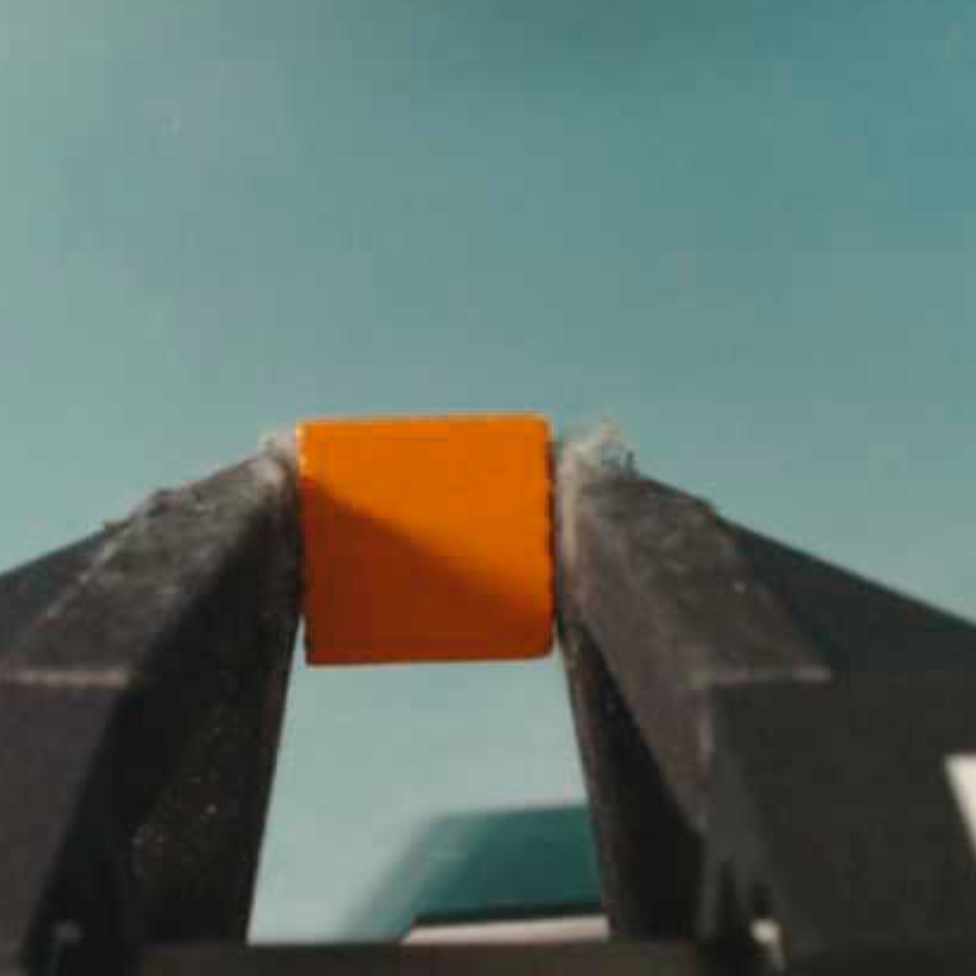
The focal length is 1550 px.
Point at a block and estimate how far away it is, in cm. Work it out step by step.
Pixel: (428, 538)
Edges: (424, 419), (430, 662)
Size in the image = √((430 - 424)² + (662 - 419)²) = 243 px
Physical size ≈ 2.4 cm
Distance from the camera = focal length · physical size / size in the image = 1550 · 2.4 / 243 = 15.3 cm
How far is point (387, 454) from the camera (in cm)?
15.3
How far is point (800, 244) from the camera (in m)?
0.30
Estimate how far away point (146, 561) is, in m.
0.12
